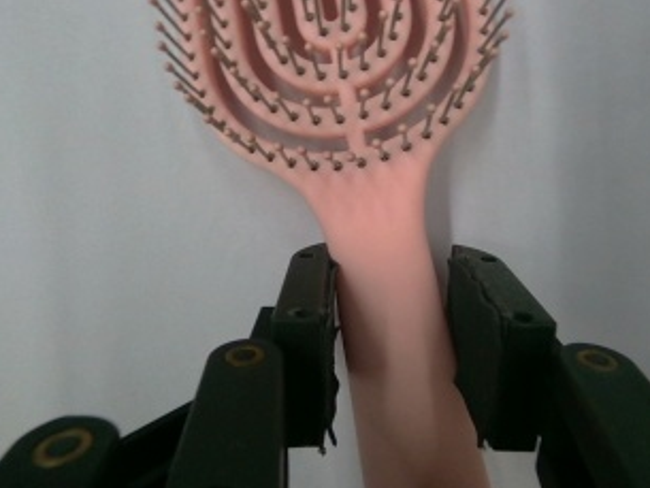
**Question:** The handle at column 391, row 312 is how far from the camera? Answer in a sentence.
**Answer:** The distance from the camera to the handle at column 391, row 312 is 3.4 inches.

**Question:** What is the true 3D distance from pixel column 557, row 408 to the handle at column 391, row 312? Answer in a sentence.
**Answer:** Pixel column 557, row 408 and the handle at column 391, row 312 sit about 1.3 inches from each other.

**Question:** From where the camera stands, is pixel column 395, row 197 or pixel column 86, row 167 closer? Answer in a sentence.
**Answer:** Between pixel column 86, row 167 and pixel column 395, row 197, the nearer to the camera turns out to be pixel column 395, row 197.

